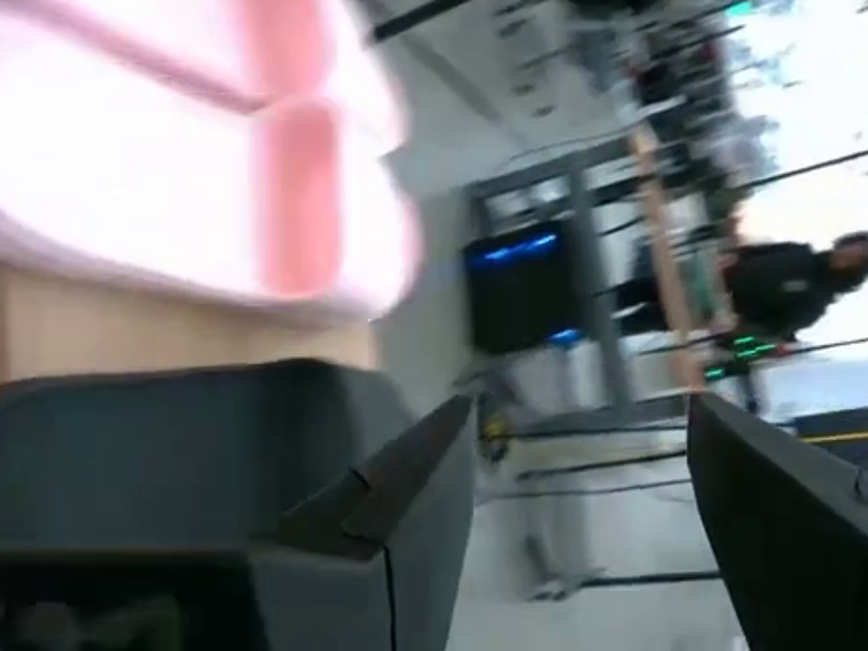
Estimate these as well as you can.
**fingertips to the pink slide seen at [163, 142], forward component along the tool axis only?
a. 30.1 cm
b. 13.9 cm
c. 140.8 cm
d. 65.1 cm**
b.

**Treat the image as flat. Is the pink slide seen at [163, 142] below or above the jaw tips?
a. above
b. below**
a.

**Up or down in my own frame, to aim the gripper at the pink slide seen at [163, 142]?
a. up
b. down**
a.

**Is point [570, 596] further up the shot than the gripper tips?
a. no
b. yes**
a.

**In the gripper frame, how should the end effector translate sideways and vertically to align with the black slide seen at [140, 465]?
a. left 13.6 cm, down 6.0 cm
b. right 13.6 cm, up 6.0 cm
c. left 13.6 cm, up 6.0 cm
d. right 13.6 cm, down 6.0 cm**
a.

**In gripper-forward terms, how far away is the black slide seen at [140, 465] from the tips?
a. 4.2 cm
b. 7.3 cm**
b.

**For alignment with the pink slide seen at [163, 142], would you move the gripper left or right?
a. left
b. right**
a.

